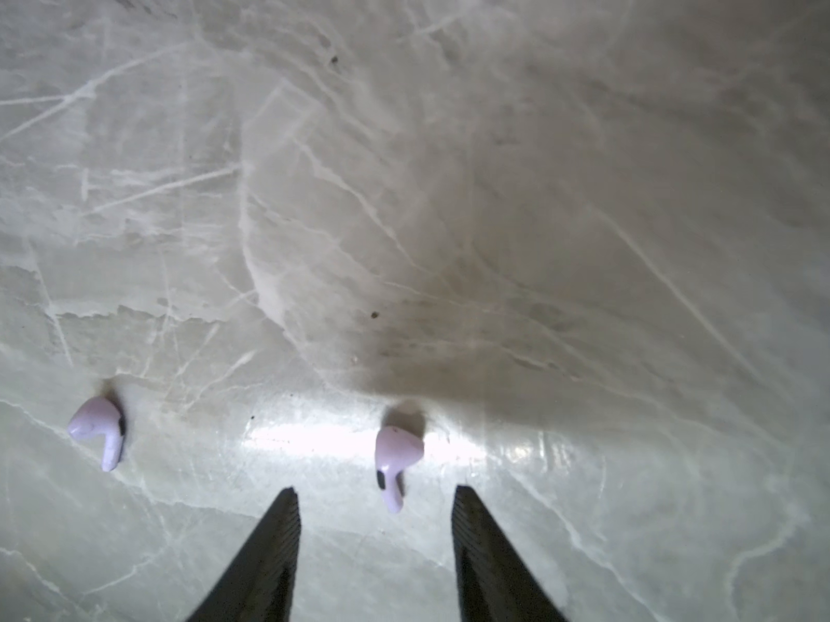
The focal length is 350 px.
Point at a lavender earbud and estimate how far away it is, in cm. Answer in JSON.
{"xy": [96, 420], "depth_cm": 13.9}
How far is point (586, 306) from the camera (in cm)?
10.5
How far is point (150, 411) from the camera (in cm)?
14.6
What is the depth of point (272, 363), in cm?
13.0
